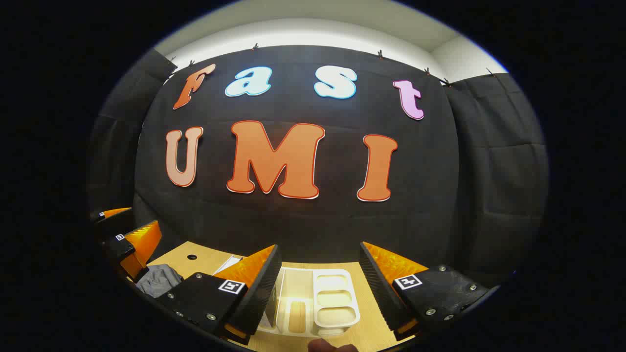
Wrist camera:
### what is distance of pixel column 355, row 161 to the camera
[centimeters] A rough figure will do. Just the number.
57

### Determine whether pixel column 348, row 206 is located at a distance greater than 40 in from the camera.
no

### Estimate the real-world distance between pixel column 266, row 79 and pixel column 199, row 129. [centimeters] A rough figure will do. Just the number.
39

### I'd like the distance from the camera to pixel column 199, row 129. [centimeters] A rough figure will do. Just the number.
52

